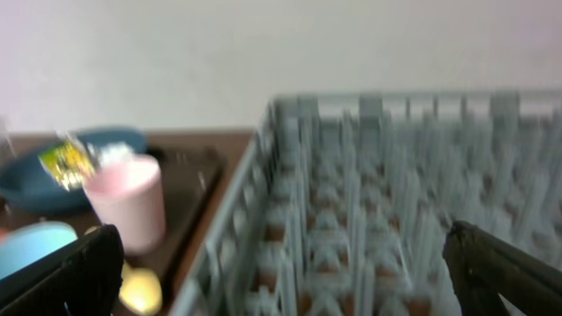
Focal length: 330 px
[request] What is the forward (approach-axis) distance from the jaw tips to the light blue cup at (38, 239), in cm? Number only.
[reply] 14.3
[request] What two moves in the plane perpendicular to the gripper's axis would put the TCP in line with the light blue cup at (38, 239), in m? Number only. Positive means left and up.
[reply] 0.206, -0.129
